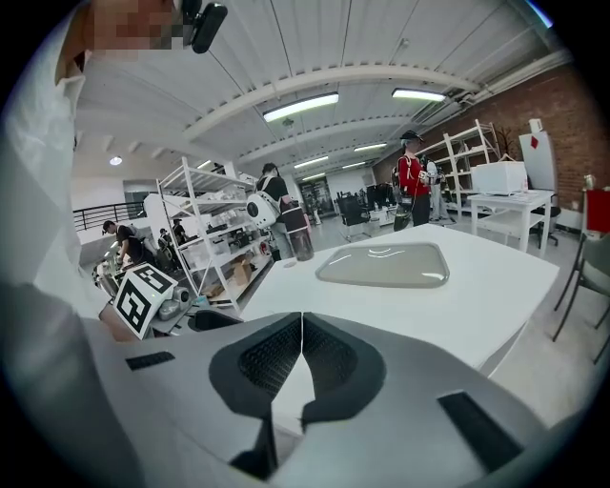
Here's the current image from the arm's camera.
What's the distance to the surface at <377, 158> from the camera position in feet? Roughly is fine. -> 15 feet
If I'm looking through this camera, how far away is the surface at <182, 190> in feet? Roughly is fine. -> 6 feet
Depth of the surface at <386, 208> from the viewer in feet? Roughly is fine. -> 11 feet
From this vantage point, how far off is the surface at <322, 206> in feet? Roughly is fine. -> 16 feet
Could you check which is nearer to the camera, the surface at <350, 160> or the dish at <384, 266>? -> the dish at <384, 266>
